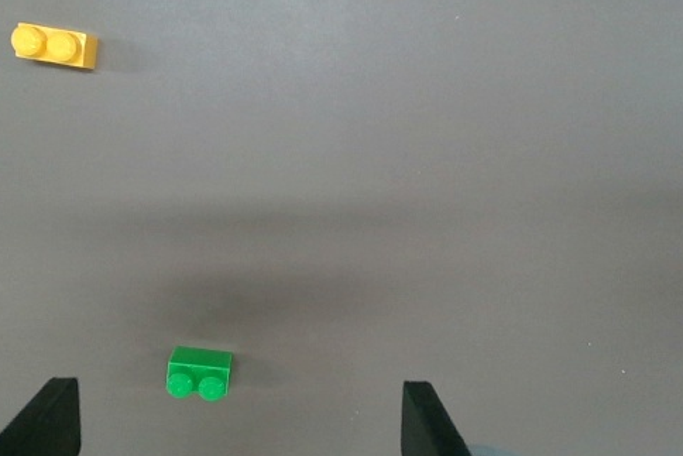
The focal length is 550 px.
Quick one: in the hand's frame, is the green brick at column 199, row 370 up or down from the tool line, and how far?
down: 16.2 cm
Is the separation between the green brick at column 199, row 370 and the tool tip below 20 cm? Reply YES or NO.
NO
